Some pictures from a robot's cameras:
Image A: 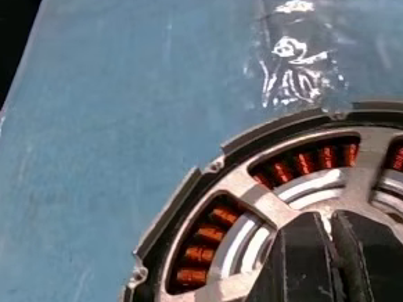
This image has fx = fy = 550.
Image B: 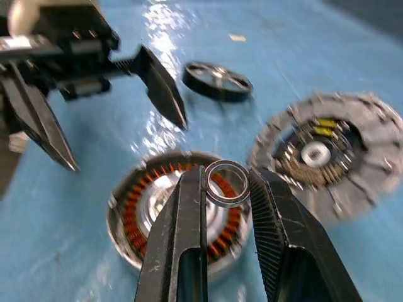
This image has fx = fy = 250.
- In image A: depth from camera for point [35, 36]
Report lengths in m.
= 0.328
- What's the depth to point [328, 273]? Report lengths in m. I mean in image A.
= 0.072
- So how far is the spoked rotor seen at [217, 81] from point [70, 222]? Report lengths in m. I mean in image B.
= 0.211
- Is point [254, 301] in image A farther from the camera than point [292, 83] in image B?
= No.
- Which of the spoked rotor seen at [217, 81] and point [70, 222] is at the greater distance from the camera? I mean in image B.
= spoked rotor seen at [217, 81]
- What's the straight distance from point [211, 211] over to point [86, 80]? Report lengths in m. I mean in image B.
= 0.128
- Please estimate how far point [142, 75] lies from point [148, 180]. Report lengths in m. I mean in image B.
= 0.083
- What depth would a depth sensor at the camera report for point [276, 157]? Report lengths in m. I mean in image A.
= 0.139
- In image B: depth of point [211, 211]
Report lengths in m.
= 0.156
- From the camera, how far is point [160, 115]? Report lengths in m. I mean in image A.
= 0.231
